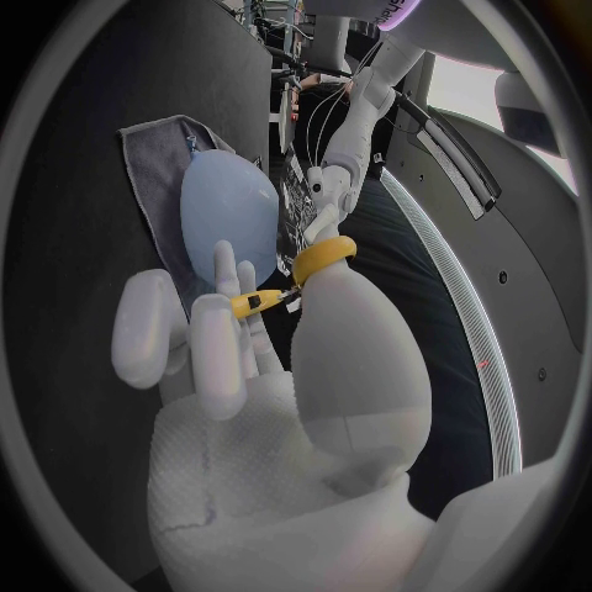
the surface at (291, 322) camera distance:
32.5 inches.
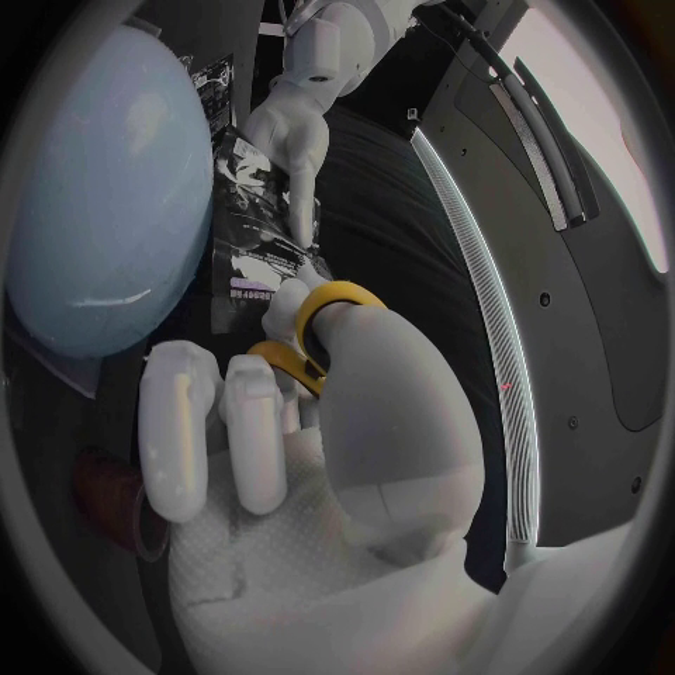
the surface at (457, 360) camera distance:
36.1 inches.
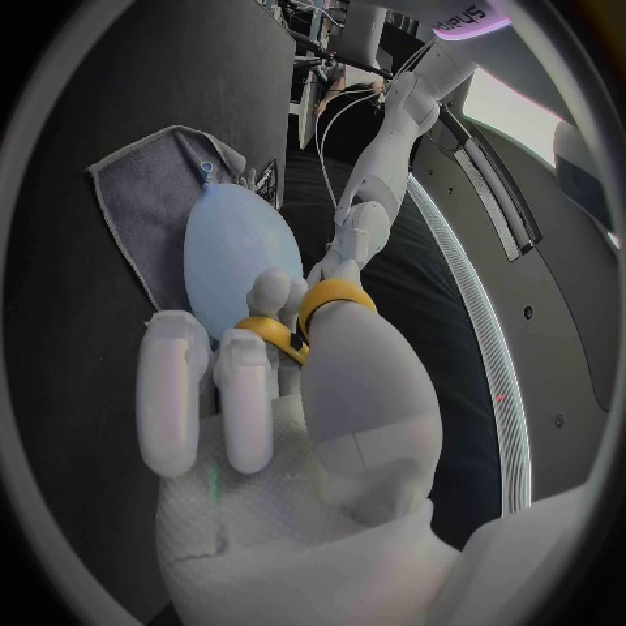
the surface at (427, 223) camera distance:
70.1 inches.
